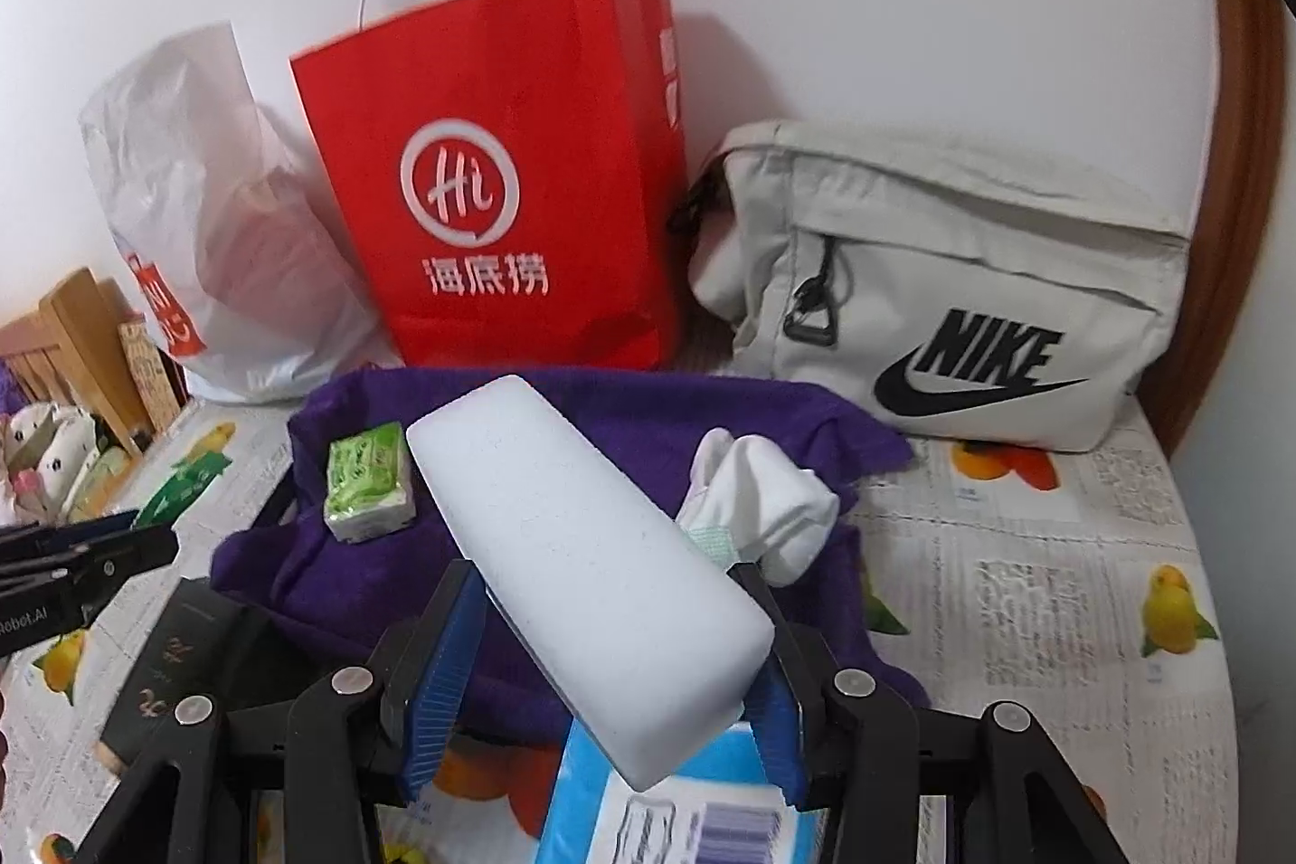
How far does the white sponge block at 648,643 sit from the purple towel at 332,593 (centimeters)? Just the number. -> 26.9
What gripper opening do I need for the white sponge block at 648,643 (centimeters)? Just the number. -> 3.4
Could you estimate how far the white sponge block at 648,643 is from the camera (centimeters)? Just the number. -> 8.5
